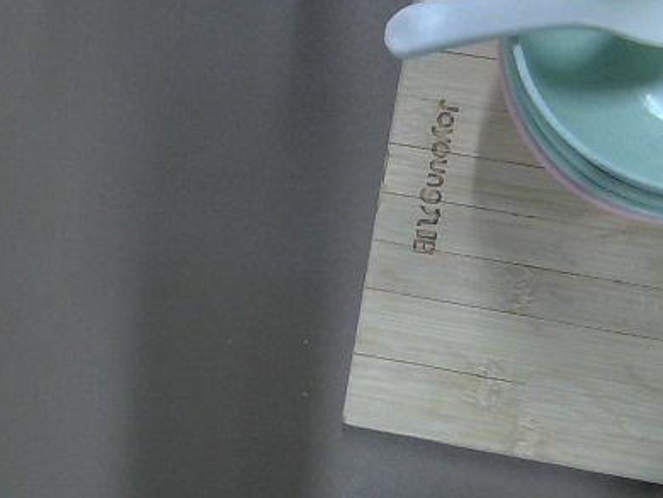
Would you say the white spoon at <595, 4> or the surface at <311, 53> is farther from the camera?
surface at <311, 53>
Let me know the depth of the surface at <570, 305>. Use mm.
354
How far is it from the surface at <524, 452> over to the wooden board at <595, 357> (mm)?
54
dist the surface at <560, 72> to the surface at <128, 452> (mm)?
264
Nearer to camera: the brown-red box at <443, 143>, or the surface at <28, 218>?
not found
